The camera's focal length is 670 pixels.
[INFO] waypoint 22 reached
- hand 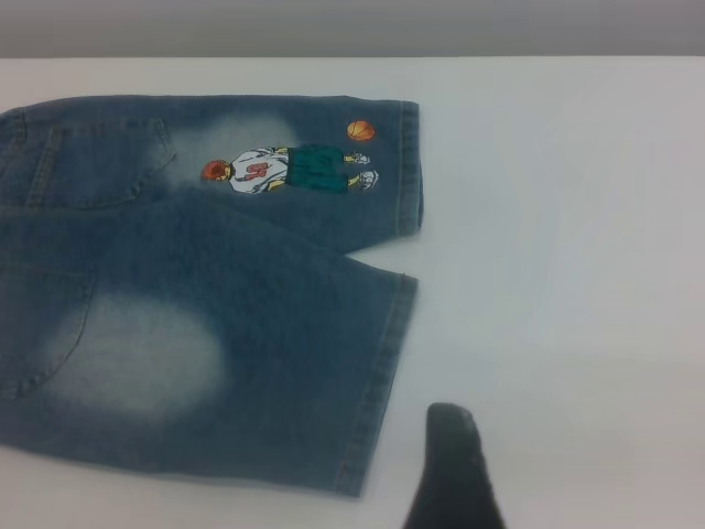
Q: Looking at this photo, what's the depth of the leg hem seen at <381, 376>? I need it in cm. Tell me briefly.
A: That's 48.5 centimetres.
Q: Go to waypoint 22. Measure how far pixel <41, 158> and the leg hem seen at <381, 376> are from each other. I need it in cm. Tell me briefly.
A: Best guess: 42.0 centimetres.
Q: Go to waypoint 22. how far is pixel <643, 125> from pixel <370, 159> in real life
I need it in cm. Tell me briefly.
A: Somewhere around 26.1 centimetres.
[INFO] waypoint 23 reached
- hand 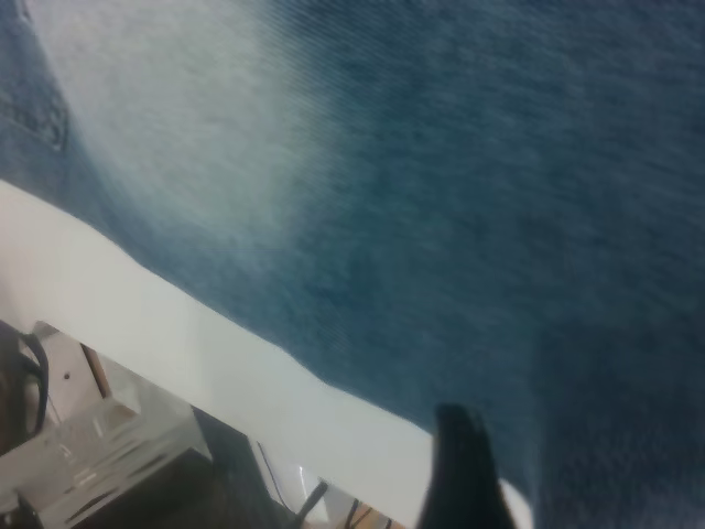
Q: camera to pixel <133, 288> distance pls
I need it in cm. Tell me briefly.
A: I'd estimate 27.1 centimetres.
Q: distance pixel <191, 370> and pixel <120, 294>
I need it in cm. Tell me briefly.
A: Estimated: 4.8 centimetres.
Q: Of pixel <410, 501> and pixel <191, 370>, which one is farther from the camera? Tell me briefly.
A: Pixel <191, 370> is further away.
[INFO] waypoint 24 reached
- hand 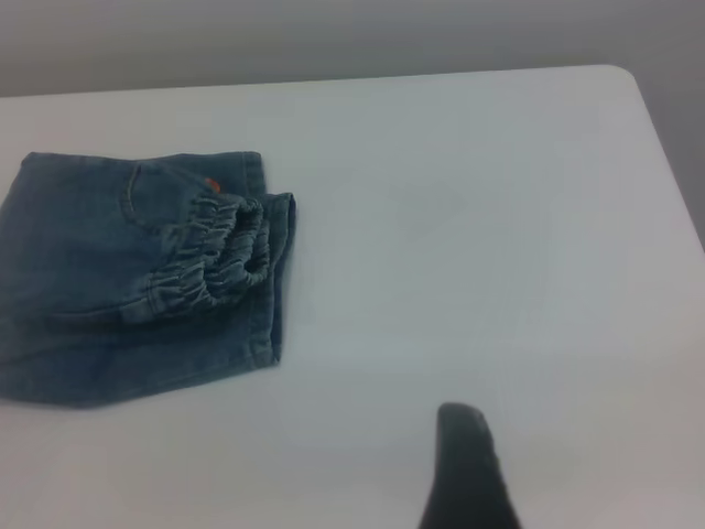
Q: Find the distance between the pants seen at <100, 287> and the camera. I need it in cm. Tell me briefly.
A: Its depth is about 54.7 centimetres.
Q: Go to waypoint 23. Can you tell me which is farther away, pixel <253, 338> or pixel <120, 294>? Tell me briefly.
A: Looks like pixel <120, 294>.
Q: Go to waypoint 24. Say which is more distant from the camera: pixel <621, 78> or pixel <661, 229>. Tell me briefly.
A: Pixel <621, 78> sits farther back.
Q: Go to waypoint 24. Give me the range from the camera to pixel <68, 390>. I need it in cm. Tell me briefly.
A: Roughly 49.5 centimetres.
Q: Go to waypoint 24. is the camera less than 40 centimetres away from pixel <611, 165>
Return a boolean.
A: False
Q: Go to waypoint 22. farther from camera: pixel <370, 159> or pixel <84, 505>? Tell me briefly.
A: It's pixel <370, 159>.
